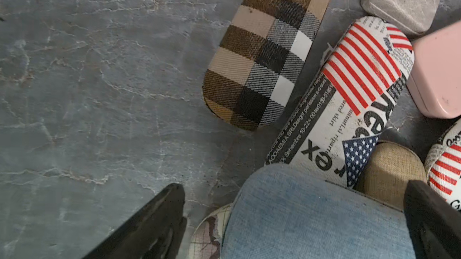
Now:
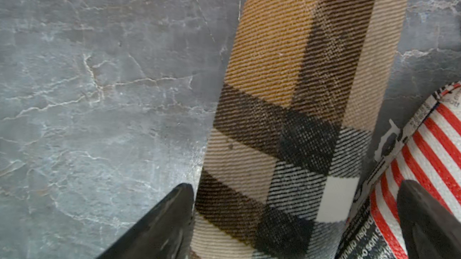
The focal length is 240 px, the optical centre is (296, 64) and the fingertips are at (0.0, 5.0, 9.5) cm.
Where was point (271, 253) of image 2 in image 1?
[264, 64]
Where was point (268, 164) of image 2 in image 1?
[270, 20]
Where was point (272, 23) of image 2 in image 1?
out of view
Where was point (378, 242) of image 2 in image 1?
[326, 82]
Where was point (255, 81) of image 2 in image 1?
out of view
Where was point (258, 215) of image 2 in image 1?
[261, 44]
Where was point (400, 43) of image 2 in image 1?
[331, 1]
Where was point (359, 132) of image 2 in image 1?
[314, 16]
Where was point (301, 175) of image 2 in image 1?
[286, 26]
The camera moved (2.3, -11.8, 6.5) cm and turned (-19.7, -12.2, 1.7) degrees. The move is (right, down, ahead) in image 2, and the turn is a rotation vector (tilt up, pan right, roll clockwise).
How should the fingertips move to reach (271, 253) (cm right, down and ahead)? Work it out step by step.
Same point in image 1: (264, 64)
Lens distortion: small
Corrected for the turn = (264, 64) rotated by (19.7, 12.2, -1.7) degrees = (314, -22)
Parallax in y = -22 - 253 = -275 px
Pixels from centre = -22 - 64 = -86 px
Depth = (focal length × move down - pixels from centre × move ahead) / parallax = (240 × (-11.8) - (-86) × 6.5) / (-275) = (-2832 - (-559)) / (-275) = -2273 / (-275) = 8.3 cm
Right of the camera ≈ -0.8 cm
Down from the camera ≈ 6.1 cm
From the fingertips = (right, down, depth) - fingertips = (-0.8, 6.1, 8.3) - (0.0, 5.0, 9.5) = (-0.8, 1.1, -1.2) cm
Between the fingers? yes
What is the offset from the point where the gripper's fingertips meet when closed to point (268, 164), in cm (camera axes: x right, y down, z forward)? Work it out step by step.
Same point in image 1: (270, 20)
Lens distortion: small
Corrected for the turn = (270, 20) rotated by (19.7, 12.2, -1.7) degrees = (319, -75)
Parallax in y = -75 - 164 = -239 px
Pixels from centre = -75 - 64 = -139 px
Depth = (focal length × move down - pixels from centre × move ahead) / parallax = (240 × (-11.8) - (-139) × 6.5) / (-239) = (-2832 - (-903.5)) / (-239) = -1928.5 / (-239) = 8.1 cm
Right of the camera ≈ -0.9 cm
Down from the camera ≈ 3.2 cm
From the fingertips = (right, down, depth) - fingertips = (-0.9, 3.2, 8.1) - (0.0, 5.0, 9.5) = (-0.9, -1.8, -1.4) cm
Between the fingers? no
